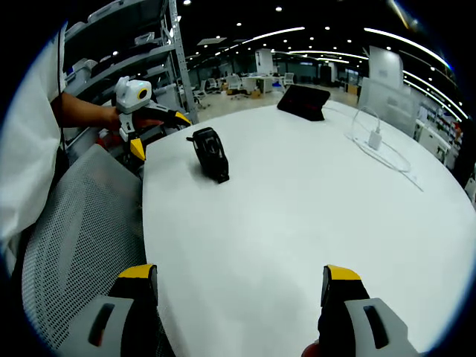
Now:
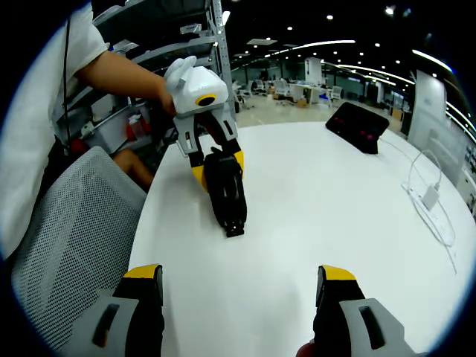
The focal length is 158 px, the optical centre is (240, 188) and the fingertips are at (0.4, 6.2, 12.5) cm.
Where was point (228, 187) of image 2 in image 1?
[214, 146]
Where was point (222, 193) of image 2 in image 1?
[210, 151]
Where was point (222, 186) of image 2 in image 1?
[210, 148]
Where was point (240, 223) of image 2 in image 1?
[226, 172]
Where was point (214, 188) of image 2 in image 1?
[205, 151]
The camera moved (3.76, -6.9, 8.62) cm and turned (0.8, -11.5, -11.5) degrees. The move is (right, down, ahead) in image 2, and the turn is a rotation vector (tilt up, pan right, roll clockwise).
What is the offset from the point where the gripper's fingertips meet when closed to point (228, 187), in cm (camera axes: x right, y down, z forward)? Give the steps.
Match in image 1: (214, 146)
Lens distortion: small
Corrected for the turn = (214, 146) rotated by (-0.8, 11.5, 11.5) degrees = (254, 148)
Shift in y = 148 − 187 = -39 px
Pixels from centre = 148 − 188 = -40 px
Depth = (focal length × move down − pixels from centre × move ahead) / shift = (158 × (-6.9) − (-40) × 8.62) / (-39) = (-1090.2 − (-344.8)) / (-39) = -745.4 / (-39) = 19.1 cm
Right of the camera = (x − centre x) × depth / focal length = (228 − 240) × 19.1 / 158 = -1.5 cm
Down from the camera = (y − centre y) × depth / focal length = (187 − 188) × 19.1 / 158 = -0.1 cm
From the fingertips = (right, down, depth) − fingertips = (-1.5, -0.1, 19.1) − (0.4, 6.2, 12.5) = (-1.9, -6.3, 6.6) cm
Between the fingers? no
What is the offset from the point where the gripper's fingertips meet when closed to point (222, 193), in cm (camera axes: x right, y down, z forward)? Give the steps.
Match in image 1: (210, 151)
Lens distortion: small
Corrected for the turn = (210, 151) rotated by (-0.8, 11.5, 11.5) degrees = (249, 152)
Shift in y = 152 − 193 = -41 px
Pixels from centre = 152 − 188 = -36 px
Depth = (focal length × move down − pixels from centre × move ahead) / shift = (158 × (-6.9) − (-36) × 8.62) / (-41) = (-1090.2 − (-310.32)) / (-41) = -779.88 / (-41) = 19.0 cm
Right of the camera = (x − centre x) × depth / focal length = (222 − 240) × 19.0 / 158 = -2.2 cm
Down from the camera = (y − centre y) × depth / focal length = (193 − 188) × 19.0 / 158 = 0.6 cm
From the fingertips = (right, down, depth) − fingertips = (-2.2, 0.6, 19.0) − (0.4, 6.2, 12.5) = (-2.6, -5.6, 6.5) cm
Between the fingers? no
